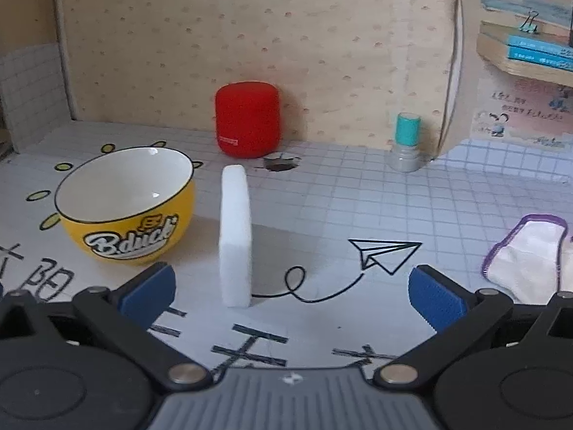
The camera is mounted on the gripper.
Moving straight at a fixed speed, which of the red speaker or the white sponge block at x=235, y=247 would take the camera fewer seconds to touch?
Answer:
the white sponge block
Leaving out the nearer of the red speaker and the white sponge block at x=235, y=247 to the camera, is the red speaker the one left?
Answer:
yes
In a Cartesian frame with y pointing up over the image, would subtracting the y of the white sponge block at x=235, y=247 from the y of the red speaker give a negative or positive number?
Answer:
positive
